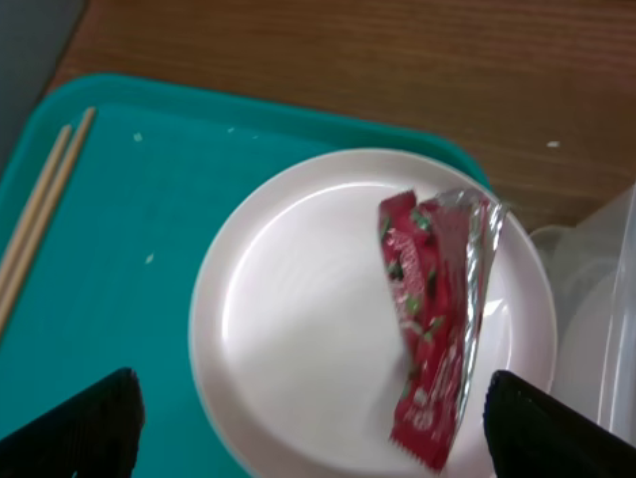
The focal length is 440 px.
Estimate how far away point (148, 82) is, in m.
0.294
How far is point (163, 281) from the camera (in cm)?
27.1
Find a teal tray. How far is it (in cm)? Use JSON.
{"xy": [187, 145], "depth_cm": 29.2}
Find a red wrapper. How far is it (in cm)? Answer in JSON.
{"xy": [441, 232], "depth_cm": 23.5}
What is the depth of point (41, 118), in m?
0.294
